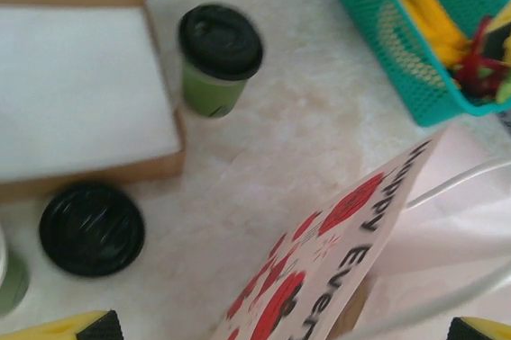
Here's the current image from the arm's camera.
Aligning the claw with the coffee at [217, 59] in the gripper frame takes 63 mm left and 47 mm up.
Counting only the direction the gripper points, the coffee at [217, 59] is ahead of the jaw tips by 288 mm.
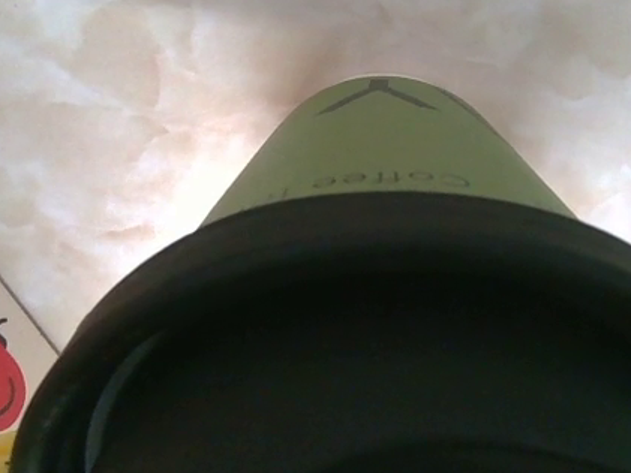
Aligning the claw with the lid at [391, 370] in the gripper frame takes 1 mm left and 38 mm up.
